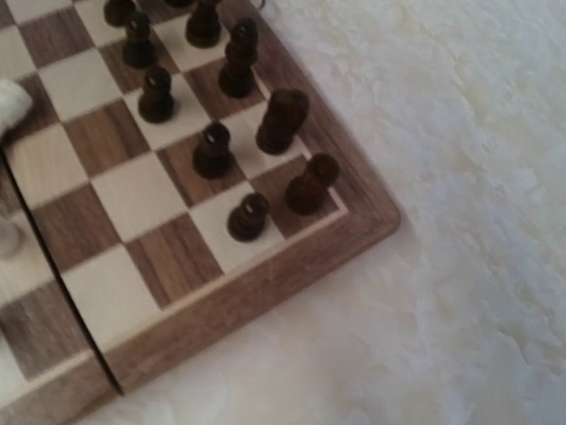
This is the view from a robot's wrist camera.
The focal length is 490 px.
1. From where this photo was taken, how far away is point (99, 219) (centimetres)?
19.1 centimetres
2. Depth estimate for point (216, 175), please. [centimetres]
20.7 centimetres
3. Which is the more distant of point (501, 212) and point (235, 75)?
Point (501, 212)
